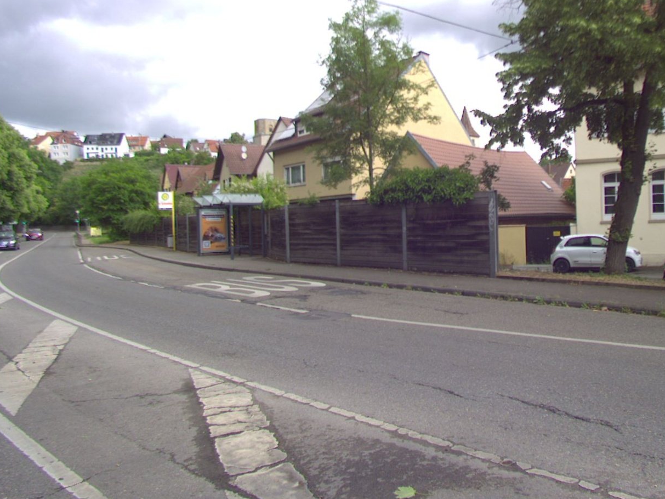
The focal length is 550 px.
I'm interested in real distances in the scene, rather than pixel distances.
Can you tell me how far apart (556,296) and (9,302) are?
462 inches

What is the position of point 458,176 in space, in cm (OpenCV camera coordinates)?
(322, -179, 1359)

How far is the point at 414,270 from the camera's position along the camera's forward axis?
15.0 metres

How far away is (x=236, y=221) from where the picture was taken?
2723cm

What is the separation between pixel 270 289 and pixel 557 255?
1332 centimetres

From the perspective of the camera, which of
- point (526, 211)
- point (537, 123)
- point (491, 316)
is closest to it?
point (491, 316)

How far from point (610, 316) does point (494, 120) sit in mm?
7789

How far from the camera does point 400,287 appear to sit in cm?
1258

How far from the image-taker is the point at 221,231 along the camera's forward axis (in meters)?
27.4

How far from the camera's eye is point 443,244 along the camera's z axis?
1419 centimetres

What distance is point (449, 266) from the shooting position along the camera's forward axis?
46.0ft

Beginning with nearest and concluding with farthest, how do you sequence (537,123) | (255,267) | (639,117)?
(639,117) → (537,123) → (255,267)

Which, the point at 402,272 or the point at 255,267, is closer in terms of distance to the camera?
the point at 402,272

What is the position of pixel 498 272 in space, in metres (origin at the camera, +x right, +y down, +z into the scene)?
(4.04, 0.54, 12.96)

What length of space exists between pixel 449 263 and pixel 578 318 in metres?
6.03

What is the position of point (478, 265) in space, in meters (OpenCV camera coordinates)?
(3.63, 0.38, 13.27)

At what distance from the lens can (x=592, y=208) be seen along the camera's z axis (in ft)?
76.5

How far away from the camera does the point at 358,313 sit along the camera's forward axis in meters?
9.84

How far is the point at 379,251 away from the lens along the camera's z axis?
1611cm

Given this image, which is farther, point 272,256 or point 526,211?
point 526,211

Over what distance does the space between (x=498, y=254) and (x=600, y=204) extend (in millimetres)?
13137

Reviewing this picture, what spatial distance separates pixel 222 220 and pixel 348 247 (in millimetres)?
11767

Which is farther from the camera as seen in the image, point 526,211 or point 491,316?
point 526,211
